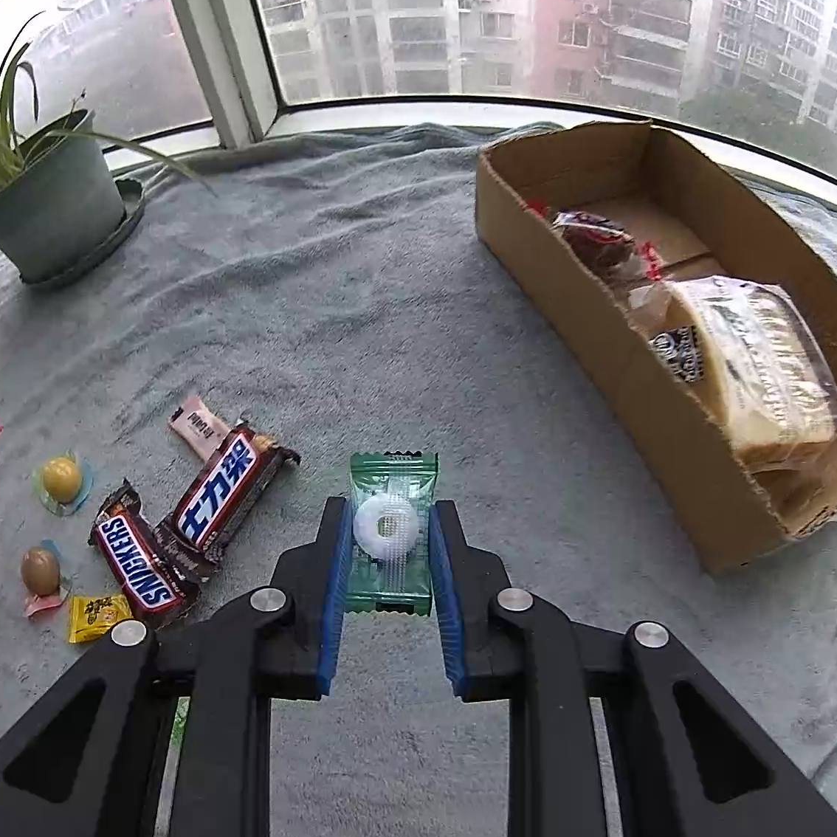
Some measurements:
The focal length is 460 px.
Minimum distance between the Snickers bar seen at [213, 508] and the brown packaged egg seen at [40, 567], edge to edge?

2.9 inches

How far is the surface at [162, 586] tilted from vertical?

69°

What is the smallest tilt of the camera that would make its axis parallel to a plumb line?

28°

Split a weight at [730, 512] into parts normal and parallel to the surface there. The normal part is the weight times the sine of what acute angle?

3°

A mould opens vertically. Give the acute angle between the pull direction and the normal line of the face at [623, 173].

79°

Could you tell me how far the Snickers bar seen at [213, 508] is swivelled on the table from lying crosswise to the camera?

53°

